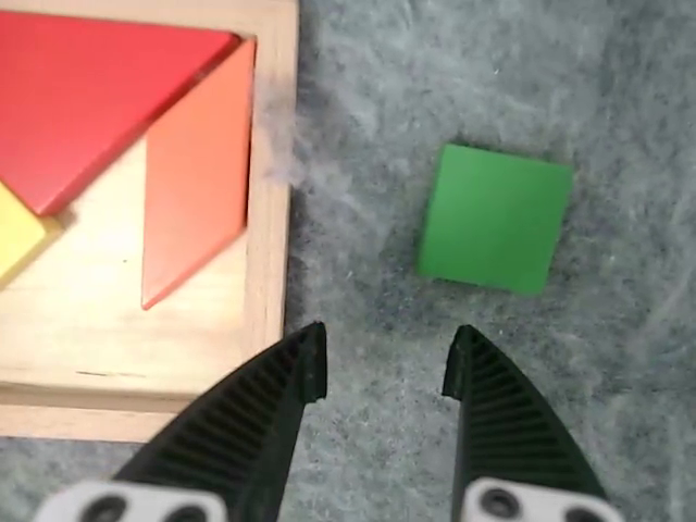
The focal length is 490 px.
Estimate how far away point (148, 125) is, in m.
0.138
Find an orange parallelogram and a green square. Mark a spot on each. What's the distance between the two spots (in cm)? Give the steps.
Orange parallelogram: pixel (195, 186), depth ≈ 13.9 cm
Green square: pixel (496, 216), depth ≈ 13.9 cm
Difference across the image ≈ 8.5 cm
Depth difference = 13.9 - 13.9 = 0.0 cm
Distance = sqrt(difference across the image^2 + depth difference^2) = sqrt(8.5^2 + 0.0^2) = 8.5 cm
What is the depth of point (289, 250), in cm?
14.9
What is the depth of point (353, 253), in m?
0.149
